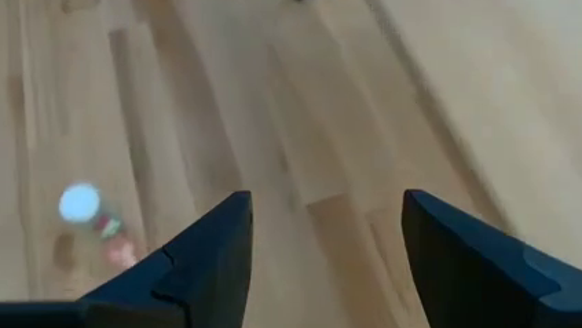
| gripper opening for the white cap at <80, 199> (metres) | 0.028 |
